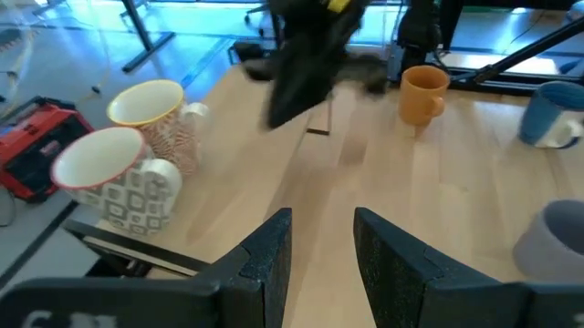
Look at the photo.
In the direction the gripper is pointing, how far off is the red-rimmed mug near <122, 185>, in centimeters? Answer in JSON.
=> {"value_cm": 14.8}
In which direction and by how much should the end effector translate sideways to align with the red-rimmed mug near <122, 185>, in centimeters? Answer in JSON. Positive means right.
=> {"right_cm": -16.7}
